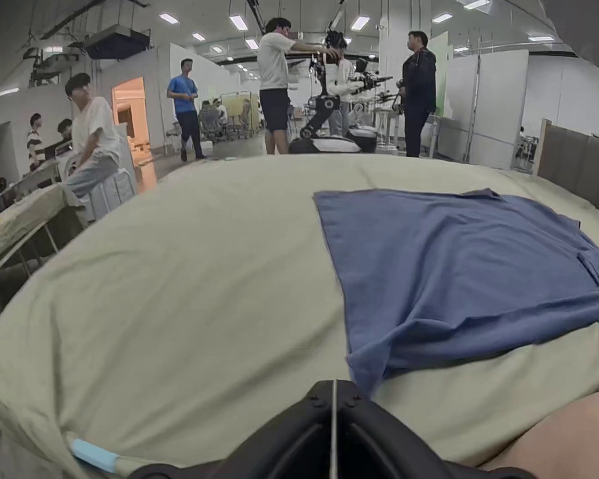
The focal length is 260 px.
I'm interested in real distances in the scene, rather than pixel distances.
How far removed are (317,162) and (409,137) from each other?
2104 mm

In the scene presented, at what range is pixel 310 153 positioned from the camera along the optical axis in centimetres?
243.4

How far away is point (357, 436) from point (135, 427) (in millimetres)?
177

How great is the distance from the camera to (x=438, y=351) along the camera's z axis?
17.8 cm

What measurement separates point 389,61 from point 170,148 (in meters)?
5.763

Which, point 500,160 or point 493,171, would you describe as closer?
point 493,171

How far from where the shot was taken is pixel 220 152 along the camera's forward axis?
16.409 feet

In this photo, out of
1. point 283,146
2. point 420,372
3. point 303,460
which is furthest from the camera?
point 283,146

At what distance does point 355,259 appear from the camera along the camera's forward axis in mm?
317

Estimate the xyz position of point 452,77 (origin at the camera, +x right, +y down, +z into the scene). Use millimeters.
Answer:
(2338, -2766, 3150)

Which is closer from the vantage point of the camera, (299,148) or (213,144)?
(299,148)

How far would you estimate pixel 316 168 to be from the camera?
0.826 meters

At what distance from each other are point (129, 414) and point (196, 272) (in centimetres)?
19.5

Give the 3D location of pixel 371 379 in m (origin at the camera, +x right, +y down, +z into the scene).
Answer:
(0.051, 0.103, 0.164)

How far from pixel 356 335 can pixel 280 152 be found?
2.568m

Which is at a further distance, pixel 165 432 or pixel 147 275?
pixel 147 275

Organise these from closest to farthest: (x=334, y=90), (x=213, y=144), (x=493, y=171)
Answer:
(x=493, y=171), (x=334, y=90), (x=213, y=144)

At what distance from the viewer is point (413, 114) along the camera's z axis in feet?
7.506

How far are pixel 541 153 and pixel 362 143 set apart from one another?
3.096m

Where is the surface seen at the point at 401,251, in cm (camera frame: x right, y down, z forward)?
(13.9, 1.4, 33.0)

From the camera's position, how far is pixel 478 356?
171 mm

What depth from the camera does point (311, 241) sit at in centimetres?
36.7

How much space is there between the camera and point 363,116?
13.586 feet
